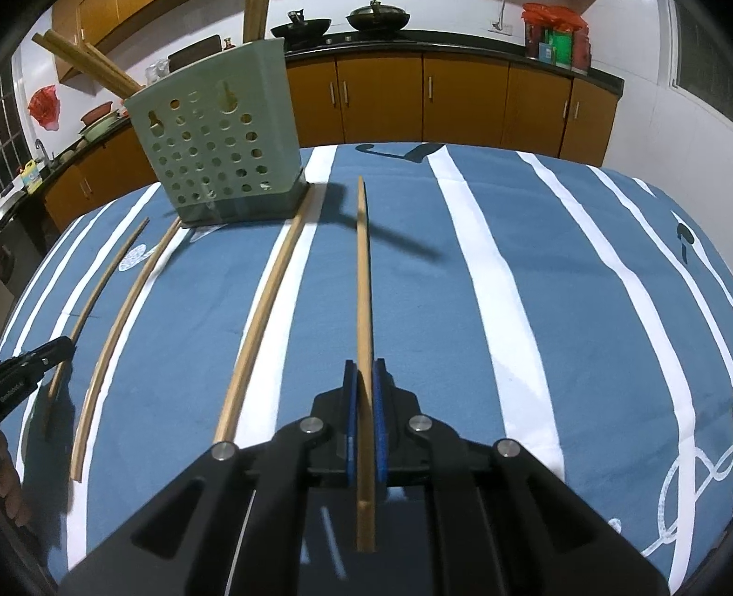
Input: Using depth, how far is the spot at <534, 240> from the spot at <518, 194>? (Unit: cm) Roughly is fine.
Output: 7 cm
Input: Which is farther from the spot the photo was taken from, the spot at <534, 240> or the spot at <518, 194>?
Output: the spot at <518, 194>
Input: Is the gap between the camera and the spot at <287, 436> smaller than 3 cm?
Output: nope
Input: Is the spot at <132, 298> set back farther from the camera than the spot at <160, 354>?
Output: yep
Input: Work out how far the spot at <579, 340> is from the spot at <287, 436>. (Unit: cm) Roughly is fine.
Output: 16 cm
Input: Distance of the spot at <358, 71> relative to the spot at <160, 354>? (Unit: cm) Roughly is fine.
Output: 132 cm
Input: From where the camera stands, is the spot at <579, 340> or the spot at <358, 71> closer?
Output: the spot at <579, 340>
